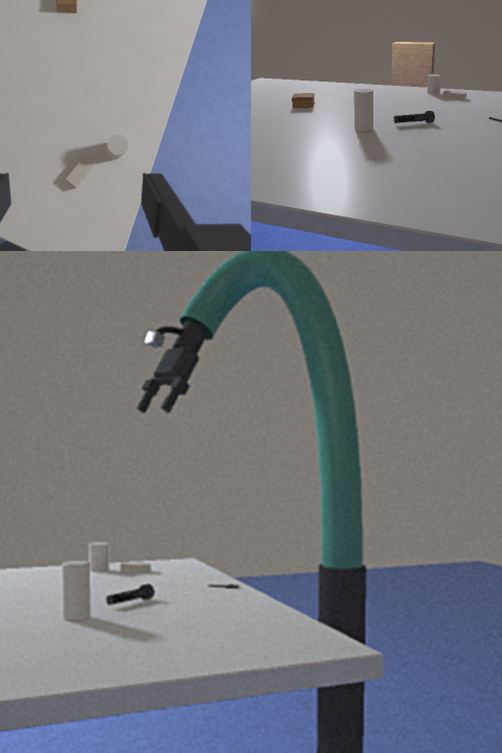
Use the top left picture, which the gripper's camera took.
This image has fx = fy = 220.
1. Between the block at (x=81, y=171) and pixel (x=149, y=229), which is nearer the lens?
The block at (x=81, y=171)
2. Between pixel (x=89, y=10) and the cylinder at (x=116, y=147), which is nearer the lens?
The cylinder at (x=116, y=147)
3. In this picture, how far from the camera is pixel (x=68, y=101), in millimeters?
457 millimeters
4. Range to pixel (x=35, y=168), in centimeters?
40.4 centimeters
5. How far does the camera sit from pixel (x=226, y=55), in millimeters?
1719 millimeters
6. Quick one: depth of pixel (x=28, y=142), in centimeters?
41.5 centimeters
